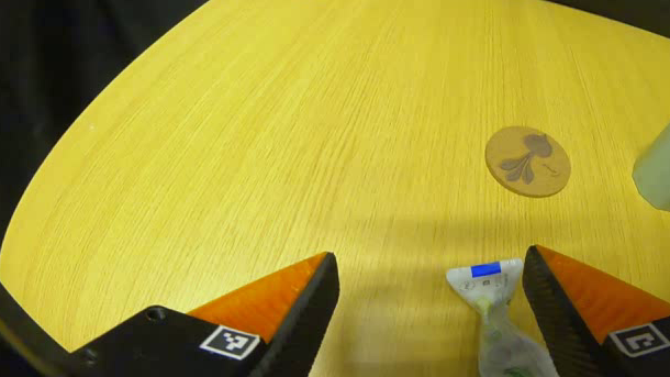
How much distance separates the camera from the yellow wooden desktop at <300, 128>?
It's about 0.292 meters away.
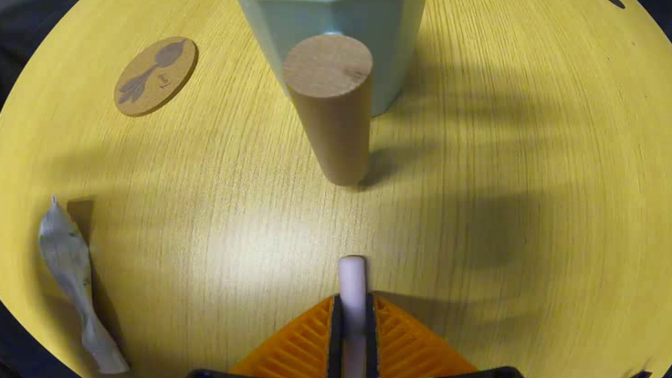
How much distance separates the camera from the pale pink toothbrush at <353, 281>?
It's about 0.133 meters away.
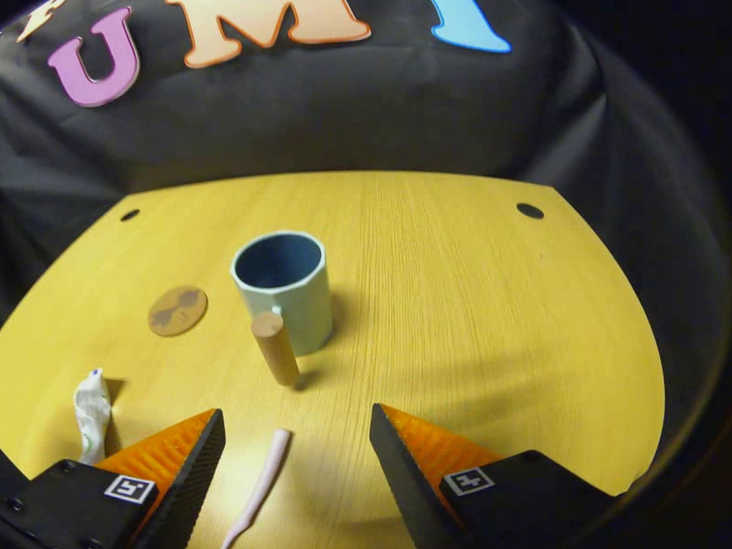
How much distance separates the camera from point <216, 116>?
It's about 0.464 meters away.
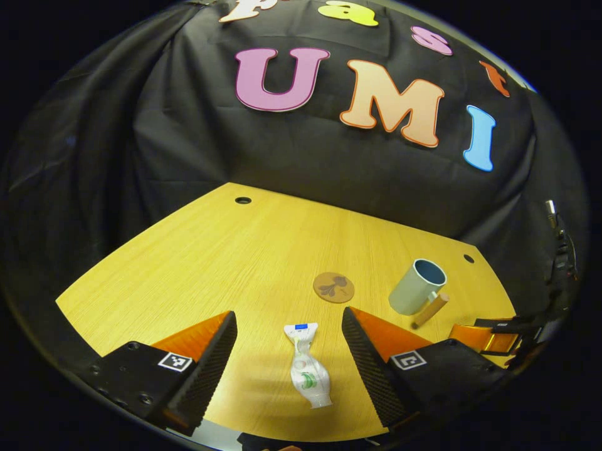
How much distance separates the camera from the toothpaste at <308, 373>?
It's about 0.175 meters away.
